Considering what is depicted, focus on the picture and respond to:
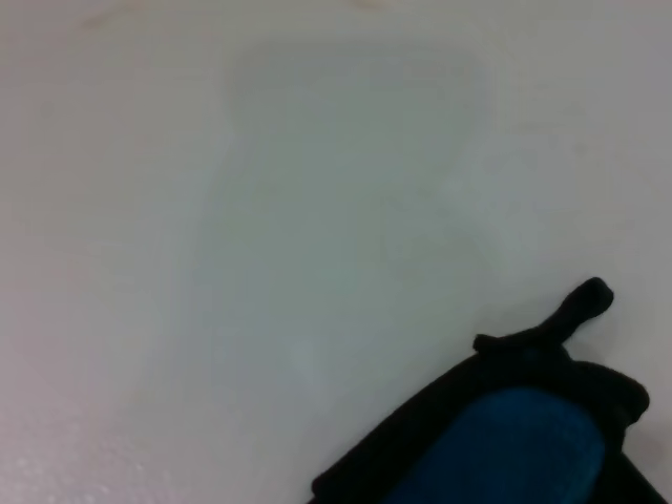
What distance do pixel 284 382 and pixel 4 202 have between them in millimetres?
117

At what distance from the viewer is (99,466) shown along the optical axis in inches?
7.73

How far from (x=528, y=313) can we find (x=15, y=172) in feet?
0.620

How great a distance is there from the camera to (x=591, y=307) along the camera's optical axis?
0.222 meters

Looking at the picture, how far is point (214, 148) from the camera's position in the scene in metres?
0.242

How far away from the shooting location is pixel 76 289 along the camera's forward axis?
0.215m

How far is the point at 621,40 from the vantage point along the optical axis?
27.6cm

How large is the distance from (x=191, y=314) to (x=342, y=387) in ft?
0.186

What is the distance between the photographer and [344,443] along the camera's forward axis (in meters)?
0.203

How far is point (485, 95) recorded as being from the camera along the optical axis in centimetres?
25.7

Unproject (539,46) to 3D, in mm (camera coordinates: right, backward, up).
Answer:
(82, -269, 87)

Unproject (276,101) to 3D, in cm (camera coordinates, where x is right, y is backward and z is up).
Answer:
(-2.6, -25.4, 6.1)

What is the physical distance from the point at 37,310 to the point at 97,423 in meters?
0.043

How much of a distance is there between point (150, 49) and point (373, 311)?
14.0 centimetres

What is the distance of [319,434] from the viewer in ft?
0.670

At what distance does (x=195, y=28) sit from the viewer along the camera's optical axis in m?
0.264

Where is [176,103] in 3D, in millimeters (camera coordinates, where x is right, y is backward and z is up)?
(-65, -250, 59)

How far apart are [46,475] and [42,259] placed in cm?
7.0
